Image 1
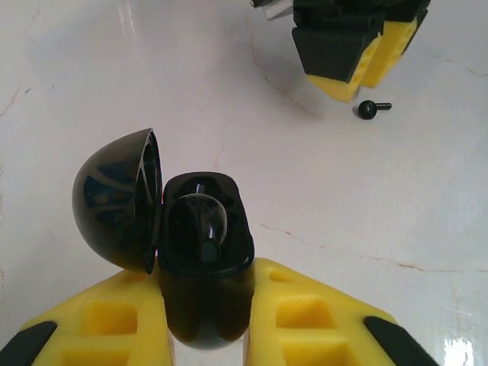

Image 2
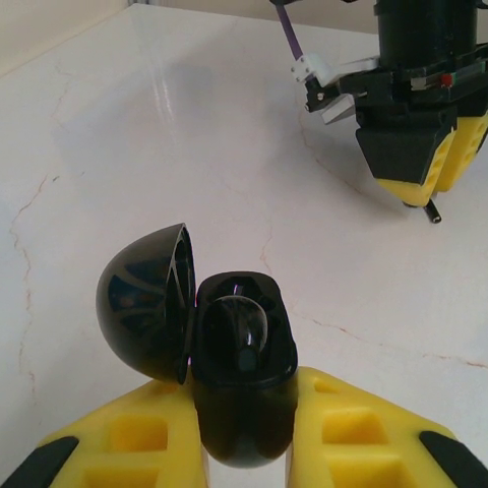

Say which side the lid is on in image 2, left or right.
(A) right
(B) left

B

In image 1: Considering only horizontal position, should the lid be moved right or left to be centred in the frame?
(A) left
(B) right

B

